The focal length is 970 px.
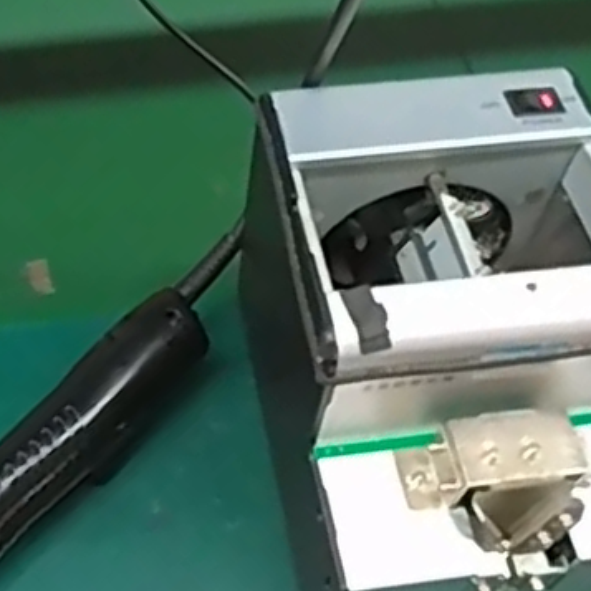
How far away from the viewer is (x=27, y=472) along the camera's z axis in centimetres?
39.2

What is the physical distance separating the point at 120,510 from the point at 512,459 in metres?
0.176

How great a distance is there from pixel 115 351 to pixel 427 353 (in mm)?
155

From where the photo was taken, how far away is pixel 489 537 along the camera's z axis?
35.5 cm

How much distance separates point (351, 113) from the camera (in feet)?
1.229

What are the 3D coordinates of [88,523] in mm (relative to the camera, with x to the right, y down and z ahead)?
(-91, 101, 418)

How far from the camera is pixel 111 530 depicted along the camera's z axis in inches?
16.43

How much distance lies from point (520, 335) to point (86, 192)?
304 mm

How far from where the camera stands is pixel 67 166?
1.829 feet

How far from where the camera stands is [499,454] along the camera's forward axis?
0.343 metres

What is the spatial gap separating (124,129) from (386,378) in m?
0.318

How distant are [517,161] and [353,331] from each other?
0.117m

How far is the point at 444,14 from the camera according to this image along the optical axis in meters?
0.669

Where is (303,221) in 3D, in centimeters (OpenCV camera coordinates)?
(0.2, -2.6, 34.5)

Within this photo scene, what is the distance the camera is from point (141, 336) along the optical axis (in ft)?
1.387

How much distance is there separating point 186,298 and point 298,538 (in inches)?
4.68

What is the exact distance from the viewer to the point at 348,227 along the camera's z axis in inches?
15.86

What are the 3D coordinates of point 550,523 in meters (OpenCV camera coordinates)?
(0.089, 0.080, 0.350)
